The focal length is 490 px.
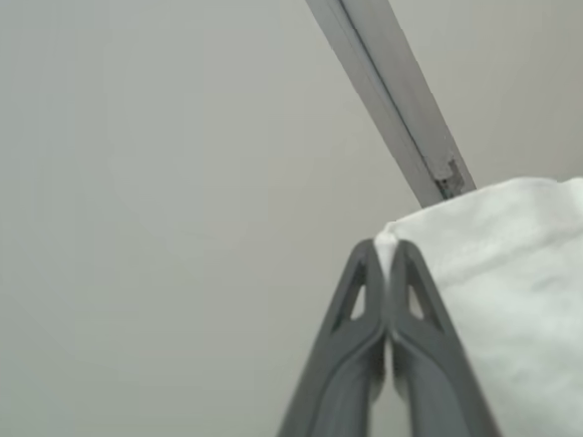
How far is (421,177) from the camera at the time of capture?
0.518 meters

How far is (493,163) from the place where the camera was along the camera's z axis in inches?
20.97

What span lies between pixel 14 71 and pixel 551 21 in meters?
0.517

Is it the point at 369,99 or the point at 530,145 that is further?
the point at 530,145

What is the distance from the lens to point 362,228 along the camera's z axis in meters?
0.513

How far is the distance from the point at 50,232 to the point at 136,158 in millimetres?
87

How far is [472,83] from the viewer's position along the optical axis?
0.501 meters

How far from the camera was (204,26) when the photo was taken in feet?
1.402

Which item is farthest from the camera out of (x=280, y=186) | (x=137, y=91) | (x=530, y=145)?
(x=530, y=145)

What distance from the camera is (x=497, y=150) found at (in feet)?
1.741

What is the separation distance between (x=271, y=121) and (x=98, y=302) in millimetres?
214

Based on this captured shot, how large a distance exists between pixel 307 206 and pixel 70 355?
0.240m

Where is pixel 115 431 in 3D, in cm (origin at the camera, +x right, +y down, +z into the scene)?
(-15.8, 19.5, 48.4)

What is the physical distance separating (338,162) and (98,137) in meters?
0.206

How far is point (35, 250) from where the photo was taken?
1.413 ft

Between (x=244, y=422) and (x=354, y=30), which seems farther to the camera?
(x=244, y=422)

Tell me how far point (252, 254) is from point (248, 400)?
0.156 m

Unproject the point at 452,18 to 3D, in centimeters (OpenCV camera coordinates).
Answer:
(16.0, -20.5, 47.8)

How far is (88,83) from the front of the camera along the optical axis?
0.414m

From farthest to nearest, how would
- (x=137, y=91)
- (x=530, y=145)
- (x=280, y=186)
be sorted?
(x=530, y=145)
(x=280, y=186)
(x=137, y=91)

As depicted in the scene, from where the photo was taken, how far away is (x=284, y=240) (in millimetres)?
492

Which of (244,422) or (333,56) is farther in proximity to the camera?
(244,422)

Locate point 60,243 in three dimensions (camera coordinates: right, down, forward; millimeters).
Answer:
(-182, 20, 435)
